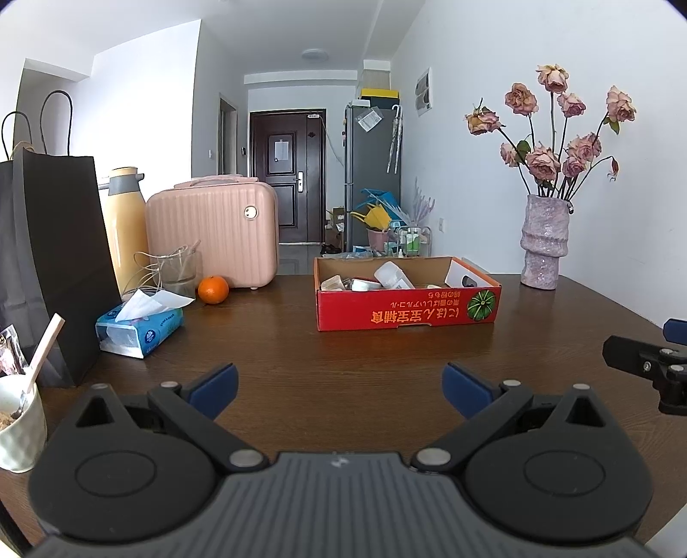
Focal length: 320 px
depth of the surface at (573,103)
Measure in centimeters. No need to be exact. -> 44
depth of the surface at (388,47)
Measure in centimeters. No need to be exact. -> 281
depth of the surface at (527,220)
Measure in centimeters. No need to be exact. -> 73
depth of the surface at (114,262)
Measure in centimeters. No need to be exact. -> 62
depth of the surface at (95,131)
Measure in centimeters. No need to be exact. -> 224
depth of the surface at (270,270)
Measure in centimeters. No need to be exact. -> 69
